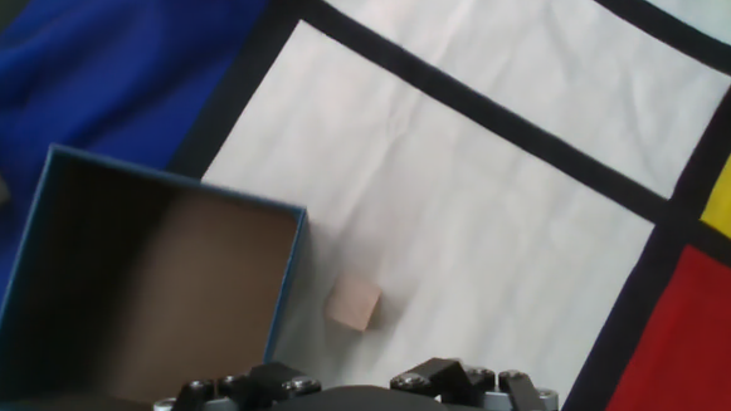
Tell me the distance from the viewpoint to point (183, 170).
~38.6 centimeters
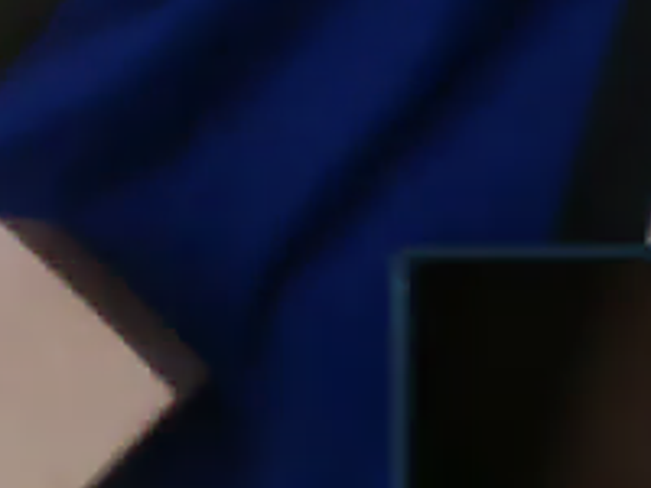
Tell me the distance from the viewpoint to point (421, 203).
~37.9 centimeters
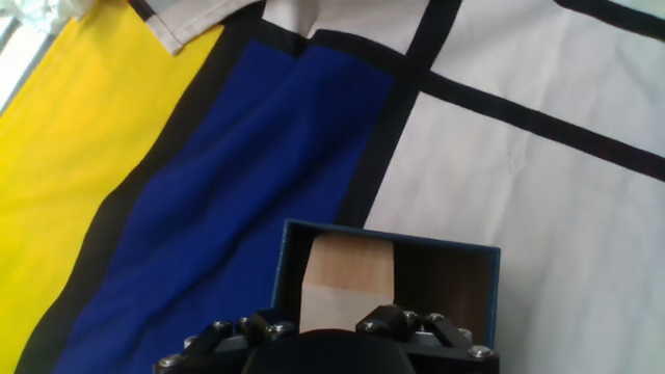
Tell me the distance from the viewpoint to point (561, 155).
~39.3 centimeters
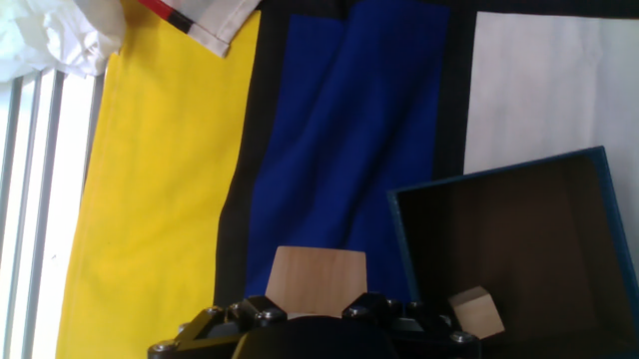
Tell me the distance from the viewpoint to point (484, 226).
~37.3 centimeters
